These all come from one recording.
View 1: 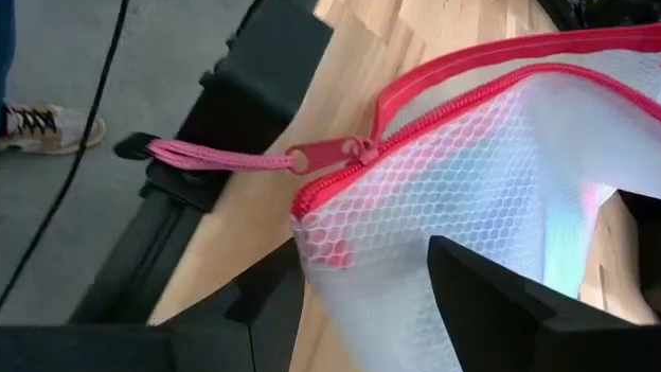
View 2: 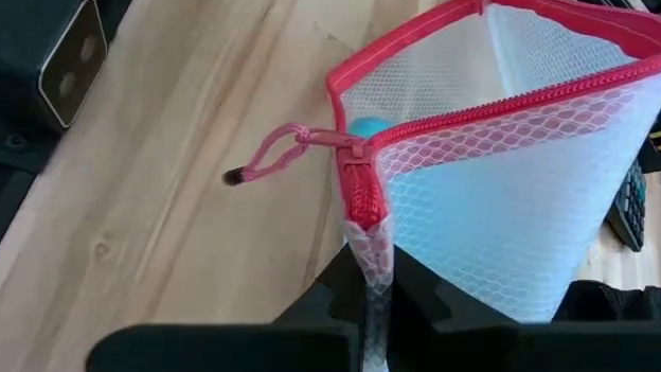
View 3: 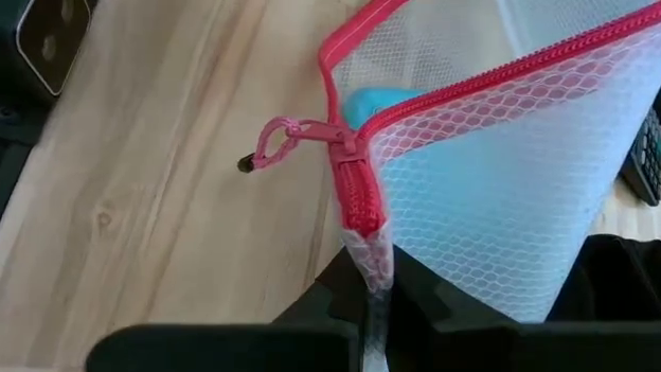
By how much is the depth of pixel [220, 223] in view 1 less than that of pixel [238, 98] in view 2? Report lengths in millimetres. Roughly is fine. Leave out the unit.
68
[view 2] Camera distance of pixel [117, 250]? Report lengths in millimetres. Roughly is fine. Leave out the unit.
156
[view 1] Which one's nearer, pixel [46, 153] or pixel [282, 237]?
pixel [282, 237]
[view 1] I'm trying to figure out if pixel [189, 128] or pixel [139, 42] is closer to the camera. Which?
pixel [189, 128]
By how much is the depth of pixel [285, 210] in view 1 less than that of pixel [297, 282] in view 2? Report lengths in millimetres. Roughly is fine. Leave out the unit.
45
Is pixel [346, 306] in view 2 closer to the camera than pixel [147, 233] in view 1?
yes
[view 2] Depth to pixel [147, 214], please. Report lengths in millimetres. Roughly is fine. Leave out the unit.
165
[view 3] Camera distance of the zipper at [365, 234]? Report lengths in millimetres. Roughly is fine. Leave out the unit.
74
